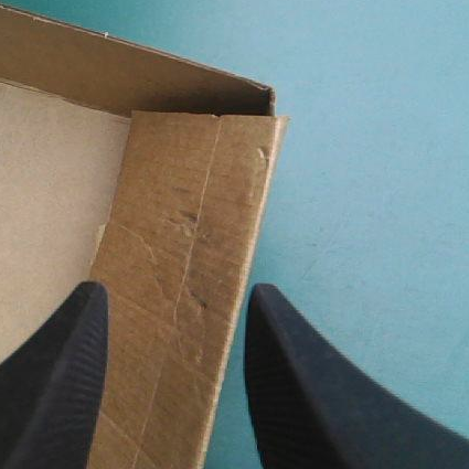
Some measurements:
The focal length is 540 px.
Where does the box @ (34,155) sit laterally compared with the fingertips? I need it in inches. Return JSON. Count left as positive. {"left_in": 3.0}
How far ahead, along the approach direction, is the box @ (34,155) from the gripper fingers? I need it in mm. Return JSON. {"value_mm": 181}
